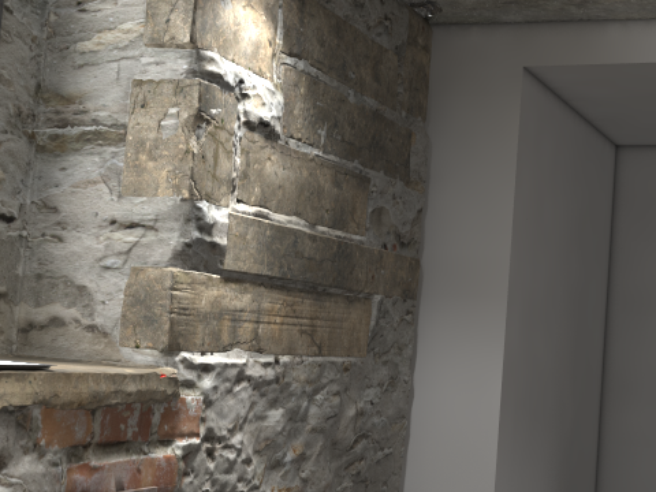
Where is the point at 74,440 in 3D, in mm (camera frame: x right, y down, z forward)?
(-444, 343, 2177)

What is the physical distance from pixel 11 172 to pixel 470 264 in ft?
5.02

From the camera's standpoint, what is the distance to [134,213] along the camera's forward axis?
8.29 ft

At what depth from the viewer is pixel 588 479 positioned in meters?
4.63

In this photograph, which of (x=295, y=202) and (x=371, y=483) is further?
(x=371, y=483)

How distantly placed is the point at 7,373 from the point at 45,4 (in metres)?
0.98

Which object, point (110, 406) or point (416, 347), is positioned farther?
point (416, 347)

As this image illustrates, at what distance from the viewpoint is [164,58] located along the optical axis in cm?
254

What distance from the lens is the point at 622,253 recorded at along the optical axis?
480cm

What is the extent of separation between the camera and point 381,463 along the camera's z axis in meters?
3.47

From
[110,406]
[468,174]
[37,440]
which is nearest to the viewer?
[37,440]

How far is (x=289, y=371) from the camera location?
2.92 meters

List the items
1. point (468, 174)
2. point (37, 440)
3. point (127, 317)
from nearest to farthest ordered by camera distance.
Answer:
point (37, 440), point (127, 317), point (468, 174)

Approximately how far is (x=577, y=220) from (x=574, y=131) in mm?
325

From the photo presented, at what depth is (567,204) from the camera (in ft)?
13.7

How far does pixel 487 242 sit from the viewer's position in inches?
143

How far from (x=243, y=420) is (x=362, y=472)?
0.71 m

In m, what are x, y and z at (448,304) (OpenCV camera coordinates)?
(0.37, 0.18, 3.65)

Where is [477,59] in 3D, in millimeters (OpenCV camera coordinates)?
(459, -572, 3692)

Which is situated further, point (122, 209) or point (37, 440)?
point (122, 209)

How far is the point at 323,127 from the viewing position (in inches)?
120

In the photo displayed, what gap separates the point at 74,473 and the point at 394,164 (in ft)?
5.16

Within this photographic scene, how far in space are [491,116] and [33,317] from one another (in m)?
1.63
